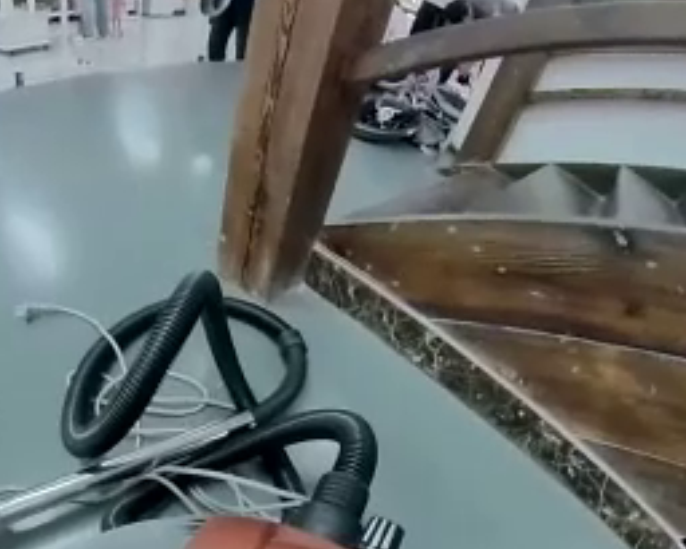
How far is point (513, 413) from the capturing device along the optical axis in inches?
30.42

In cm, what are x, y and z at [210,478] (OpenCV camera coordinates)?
(-19.1, 28.9, 51.2)

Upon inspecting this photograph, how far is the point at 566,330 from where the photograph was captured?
0.69 m

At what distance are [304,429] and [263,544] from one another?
1.196 feet

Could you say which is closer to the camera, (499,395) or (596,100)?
(499,395)

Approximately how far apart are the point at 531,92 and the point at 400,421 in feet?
5.57

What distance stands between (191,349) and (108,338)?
158 millimetres

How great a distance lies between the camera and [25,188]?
1018mm

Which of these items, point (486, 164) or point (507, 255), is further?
point (486, 164)

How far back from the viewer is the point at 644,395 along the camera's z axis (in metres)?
0.62

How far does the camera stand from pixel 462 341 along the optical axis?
81.2cm

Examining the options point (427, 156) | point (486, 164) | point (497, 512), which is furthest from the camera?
point (427, 156)

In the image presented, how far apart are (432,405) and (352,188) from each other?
98.0 cm

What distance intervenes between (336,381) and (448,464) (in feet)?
0.88

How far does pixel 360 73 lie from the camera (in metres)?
0.66

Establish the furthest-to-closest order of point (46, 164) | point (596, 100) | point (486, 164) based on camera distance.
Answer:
point (486, 164) > point (596, 100) > point (46, 164)

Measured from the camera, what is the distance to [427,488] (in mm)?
630

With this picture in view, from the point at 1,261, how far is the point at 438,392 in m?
1.02

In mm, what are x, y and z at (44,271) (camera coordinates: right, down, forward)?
(-637, -48, 762)

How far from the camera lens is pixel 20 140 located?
1275 millimetres

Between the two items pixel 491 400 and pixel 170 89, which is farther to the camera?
pixel 170 89

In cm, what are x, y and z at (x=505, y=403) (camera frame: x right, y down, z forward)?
(33.3, 24.0, 77.8)

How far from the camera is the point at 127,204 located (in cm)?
105.5
